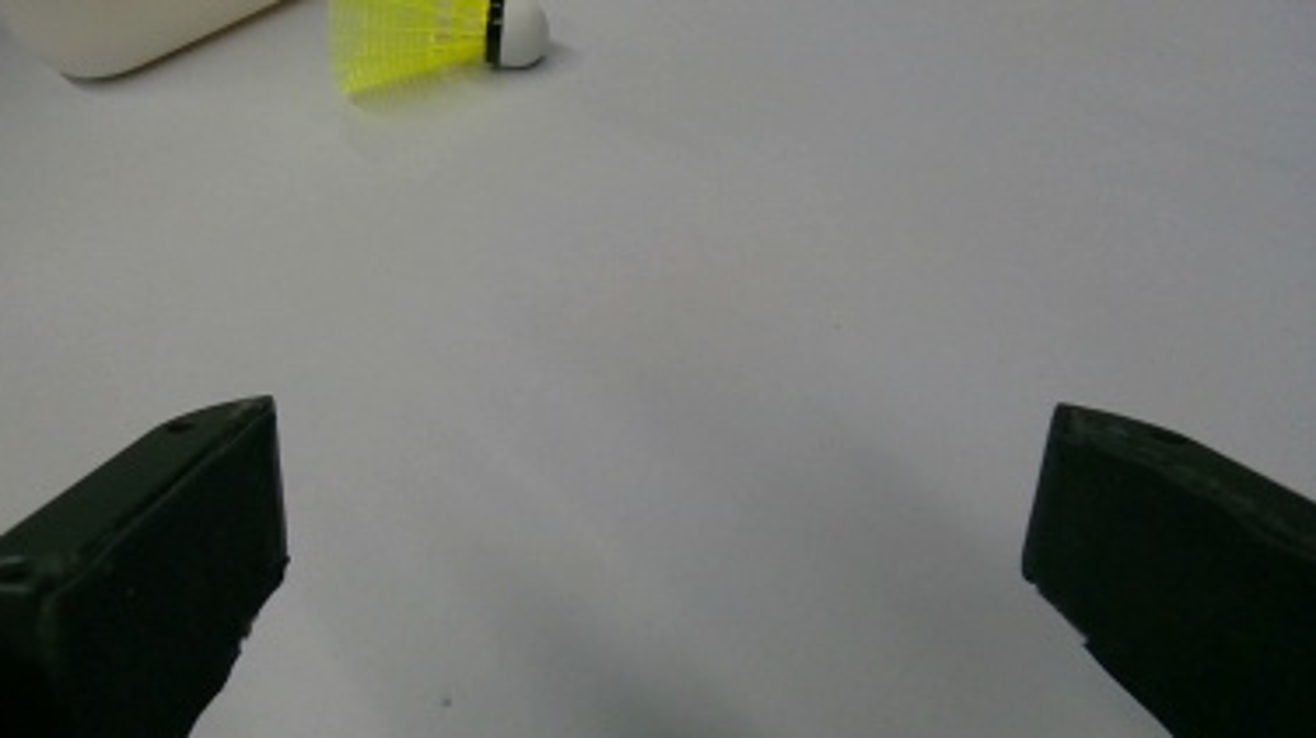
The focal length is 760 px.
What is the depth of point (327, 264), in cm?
24.5
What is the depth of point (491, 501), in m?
0.181
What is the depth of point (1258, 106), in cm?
24.0
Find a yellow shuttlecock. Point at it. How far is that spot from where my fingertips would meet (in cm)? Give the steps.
Where the fingertips would meet: pixel (636, 408), depth ≈ 11.2 cm
Yellow shuttlecock: pixel (421, 22), depth ≈ 29.2 cm
Forward = object depth - fingertip depth = 29.2 - 11.2 = 18.0 cm
Right of the fingertips ≈ -6.8 cm
Down from the fingertips ≈ -13.8 cm
Straight-line distance = √(forward² + right² + down²) = √(18.0² + (-6.8)² + (-13.8)²) = 23.7 cm
